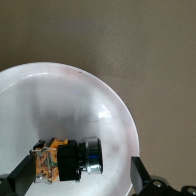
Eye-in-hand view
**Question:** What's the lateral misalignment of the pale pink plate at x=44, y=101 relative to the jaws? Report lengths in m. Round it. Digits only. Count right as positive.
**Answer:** -0.04

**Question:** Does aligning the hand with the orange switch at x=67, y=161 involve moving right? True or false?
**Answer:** false

